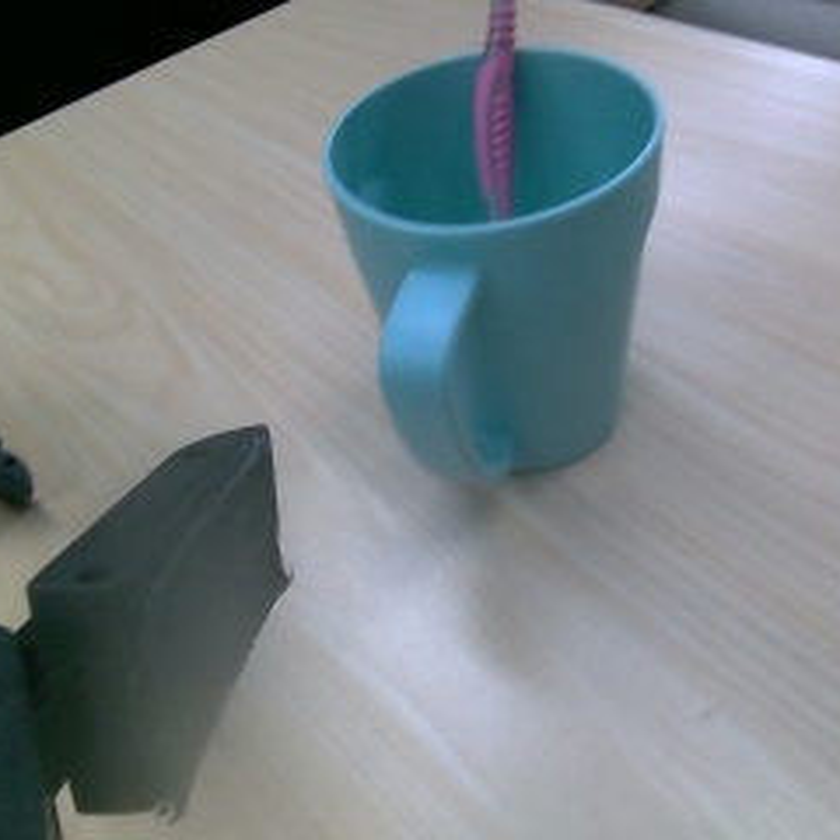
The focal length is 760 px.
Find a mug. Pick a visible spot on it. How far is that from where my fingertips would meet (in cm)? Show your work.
Where the fingertips would meet: pixel (559, 463), depth ≈ 11.2 cm
Mug: pixel (502, 264), depth ≈ 17.1 cm
Forward = object depth - fingertip depth = 17.1 - 11.2 = 5.9 cm
Right of the fingertips ≈ -0.8 cm
Down from the fingertips ≈ -4.1 cm
Distance = √(forward² + right² + down²) = √(5.9² + (-0.8)² + (-4.1)²) = 7.2 cm
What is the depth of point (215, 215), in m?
0.372
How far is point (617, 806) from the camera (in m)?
0.179
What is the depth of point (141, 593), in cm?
6.4
